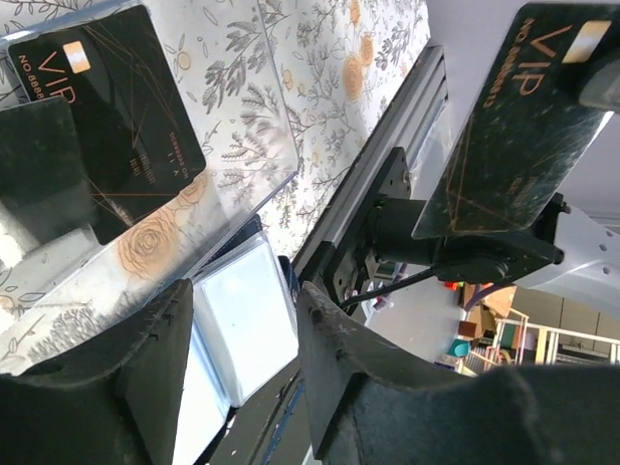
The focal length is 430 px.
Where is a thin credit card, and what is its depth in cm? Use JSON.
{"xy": [96, 64], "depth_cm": 18.4}
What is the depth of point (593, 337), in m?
3.704
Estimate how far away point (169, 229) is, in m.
0.233
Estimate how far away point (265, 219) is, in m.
0.302
